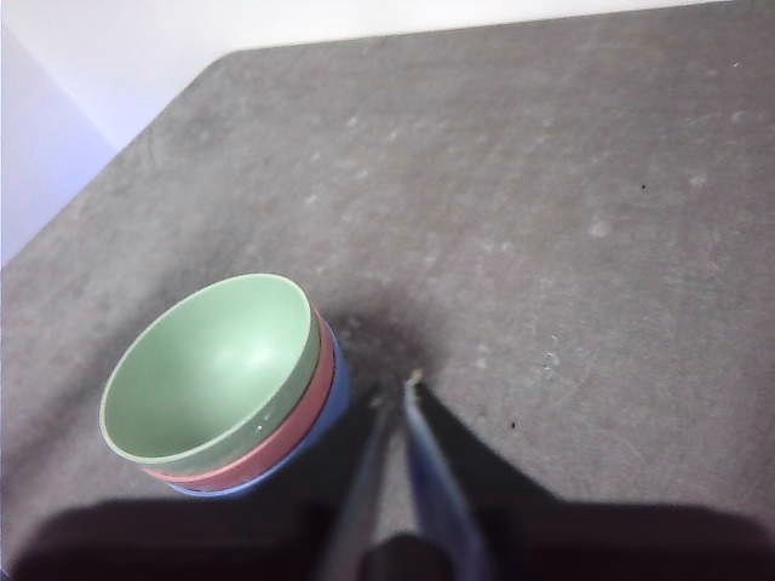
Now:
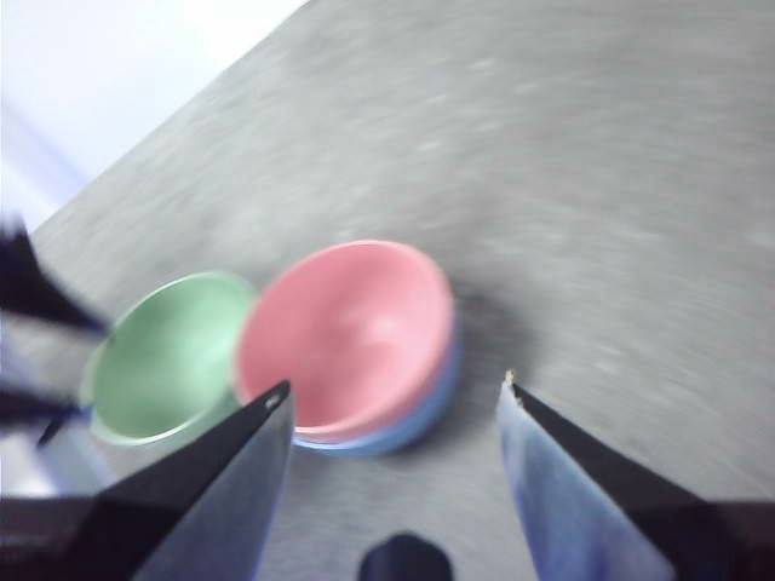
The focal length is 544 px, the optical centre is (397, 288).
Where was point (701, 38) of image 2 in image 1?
[528, 74]
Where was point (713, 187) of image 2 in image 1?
[551, 195]
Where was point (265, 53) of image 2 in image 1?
[150, 139]
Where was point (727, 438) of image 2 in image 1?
[586, 404]
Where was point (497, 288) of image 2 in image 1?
[382, 314]
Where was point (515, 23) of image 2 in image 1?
[374, 83]
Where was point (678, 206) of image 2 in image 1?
[525, 216]
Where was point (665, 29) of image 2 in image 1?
[498, 72]
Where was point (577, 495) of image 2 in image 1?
on the gripper
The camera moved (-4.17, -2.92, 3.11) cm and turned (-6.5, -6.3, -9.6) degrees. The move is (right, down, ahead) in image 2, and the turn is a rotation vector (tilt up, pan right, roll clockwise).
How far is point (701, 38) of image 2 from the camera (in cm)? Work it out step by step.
Match in image 1: (528, 74)
Lens distortion: small
Corrected for the turn = (528, 74) rotated by (6.5, 6.3, 9.6) degrees = (645, 22)
Disparity in x = 645 - 701 = -56 px
Pixels from centre = 645 - 397 = 248 px
Depth = (focal length * move right - pixels from centre * move ahead) / disparity = (544 * (-4.17) - 248 * 3.11) / (-56) = (-2268.48 - 771.28) / (-56) = -3039.76 / (-56) = 54.3 cm
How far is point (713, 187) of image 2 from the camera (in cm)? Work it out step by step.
Match in image 1: (551, 195)
Lens distortion: small
Corrected for the turn = (551, 195) rotated by (6.5, 6.3, 9.6) degrees = (642, 159)
Disparity in x = 642 - 713 = -71 px
Pixels from centre = 642 - 397 = 245 px
Depth = (focal length * move right - pixels from centre * move ahead) / disparity = (544 * (-4.17) - 245 * 3.11) / (-71) = (-2268.48 - 761.95) / (-71) = -3030.43 / (-71) = 42.7 cm
